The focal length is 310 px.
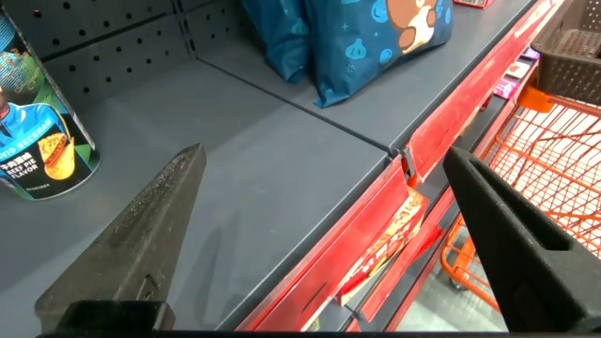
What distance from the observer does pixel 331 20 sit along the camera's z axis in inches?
10.02

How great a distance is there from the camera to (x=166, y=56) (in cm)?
32.3

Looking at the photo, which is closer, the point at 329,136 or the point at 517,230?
the point at 517,230

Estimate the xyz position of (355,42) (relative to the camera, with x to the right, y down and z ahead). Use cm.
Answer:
(4.8, -11.2, 26.0)

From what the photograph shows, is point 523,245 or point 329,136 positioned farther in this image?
point 329,136

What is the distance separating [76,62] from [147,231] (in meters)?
0.277

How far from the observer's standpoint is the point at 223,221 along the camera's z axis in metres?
0.202

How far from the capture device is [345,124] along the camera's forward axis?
263mm

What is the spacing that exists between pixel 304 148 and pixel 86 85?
218mm

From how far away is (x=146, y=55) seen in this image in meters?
0.309

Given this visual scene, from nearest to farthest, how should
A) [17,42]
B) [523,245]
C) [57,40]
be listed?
[523,245], [17,42], [57,40]

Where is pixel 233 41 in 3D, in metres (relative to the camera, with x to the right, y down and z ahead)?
(-0.077, -0.154, 0.357)

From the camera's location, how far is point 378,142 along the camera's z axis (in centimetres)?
24.8

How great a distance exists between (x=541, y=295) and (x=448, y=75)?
0.288 meters

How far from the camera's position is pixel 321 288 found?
0.688 ft

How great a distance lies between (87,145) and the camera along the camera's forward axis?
22.8 cm

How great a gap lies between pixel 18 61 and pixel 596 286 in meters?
0.292

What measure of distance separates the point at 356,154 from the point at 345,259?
8.1cm

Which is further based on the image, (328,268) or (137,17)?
(137,17)

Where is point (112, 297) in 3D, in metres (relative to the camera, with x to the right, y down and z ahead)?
(-0.040, 0.027, 0.065)

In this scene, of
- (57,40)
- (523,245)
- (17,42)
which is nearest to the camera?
(523,245)

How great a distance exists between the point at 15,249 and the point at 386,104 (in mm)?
295

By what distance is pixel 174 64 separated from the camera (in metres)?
0.331
